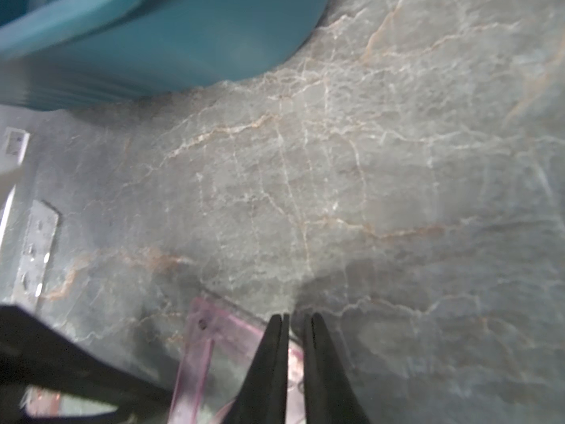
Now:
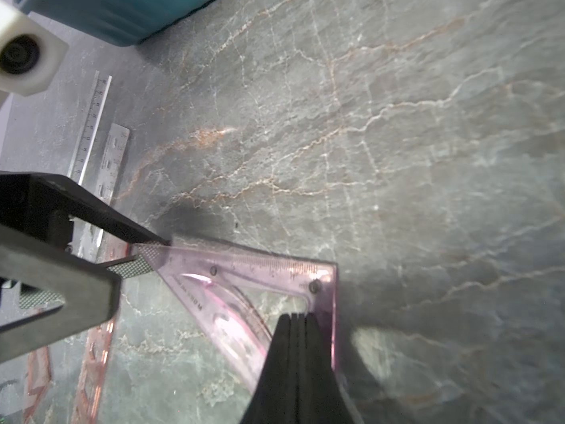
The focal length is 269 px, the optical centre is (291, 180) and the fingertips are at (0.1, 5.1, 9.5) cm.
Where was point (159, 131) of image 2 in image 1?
[97, 230]
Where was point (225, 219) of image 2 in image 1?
[184, 368]
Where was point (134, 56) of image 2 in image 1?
[58, 117]
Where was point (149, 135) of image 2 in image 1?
[84, 231]
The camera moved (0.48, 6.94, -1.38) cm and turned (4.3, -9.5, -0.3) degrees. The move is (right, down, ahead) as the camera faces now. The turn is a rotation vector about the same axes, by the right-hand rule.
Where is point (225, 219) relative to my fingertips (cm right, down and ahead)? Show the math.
Same point in image 1: (184, 368)
Lens distortion: small
Without the rotation = (184, 368) rotated by (-4.3, 9.5, 0.3) degrees = (227, 388)
Disparity in y = 388 - 219 = 169 px
Pixels from centre = 388 - 180 = 208 px
Depth = (focal length * move down - pixels from centre * move ahead) / disparity = (269 * 6.94 - 208 * (-1.38)) / 169 = (1866.86 - (-287.04)) / 169 = 2153.9 / 169 = 12.7 cm
Right of the camera = (x - centre x) * depth / focal length = (225 - 291) * 12.7 / 269 = -3.1 cm
Down from the camera = (y - centre y) * depth / focal length = (219 - 180) * 12.7 / 269 = 1.8 cm
From the fingertips = (right, down, depth) - fingertips = (-3.1, 1.8, 12.7) - (0.1, 5.1, 9.5) = (-3.2, -3.3, 3.2) cm
Is that point where the fingertips would close? no
